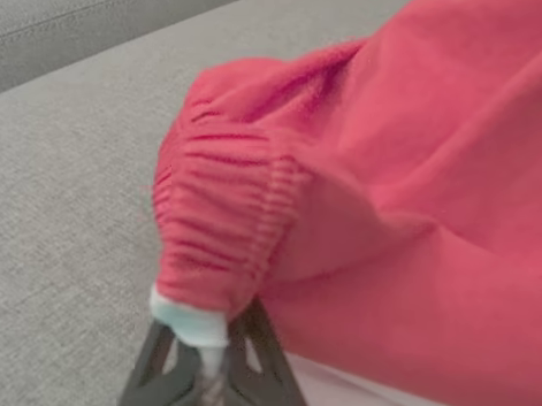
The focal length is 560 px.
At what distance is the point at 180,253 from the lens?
0.260 feet

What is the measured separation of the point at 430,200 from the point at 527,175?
0.90 inches

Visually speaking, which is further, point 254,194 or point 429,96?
point 429,96

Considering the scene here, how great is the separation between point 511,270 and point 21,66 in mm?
416

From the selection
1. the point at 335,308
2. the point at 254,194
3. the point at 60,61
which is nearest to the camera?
the point at 254,194

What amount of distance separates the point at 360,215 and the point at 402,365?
1.27 inches

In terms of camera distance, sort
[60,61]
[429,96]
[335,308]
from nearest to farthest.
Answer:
[335,308], [429,96], [60,61]

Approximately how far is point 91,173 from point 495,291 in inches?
6.28

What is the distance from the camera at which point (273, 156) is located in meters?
0.080

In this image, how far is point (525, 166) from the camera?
137 millimetres

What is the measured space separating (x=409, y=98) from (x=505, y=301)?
6.5cm

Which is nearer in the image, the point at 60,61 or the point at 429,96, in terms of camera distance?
the point at 429,96

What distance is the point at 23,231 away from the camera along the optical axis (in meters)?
0.188

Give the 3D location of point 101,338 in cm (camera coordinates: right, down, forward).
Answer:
(-4.8, 3.9, 15.5)

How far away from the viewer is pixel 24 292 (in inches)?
6.52

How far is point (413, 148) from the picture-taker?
0.149 m

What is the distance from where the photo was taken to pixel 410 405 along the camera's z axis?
0.377 feet

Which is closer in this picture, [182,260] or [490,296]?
[182,260]

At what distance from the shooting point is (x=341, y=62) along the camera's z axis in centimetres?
18.3

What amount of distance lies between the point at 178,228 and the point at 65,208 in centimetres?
13.5

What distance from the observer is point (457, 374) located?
0.352 ft

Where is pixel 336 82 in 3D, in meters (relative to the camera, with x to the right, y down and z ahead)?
(0.020, -0.037, 0.181)

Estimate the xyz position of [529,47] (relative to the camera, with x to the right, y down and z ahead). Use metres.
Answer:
(0.063, -0.038, 0.148)
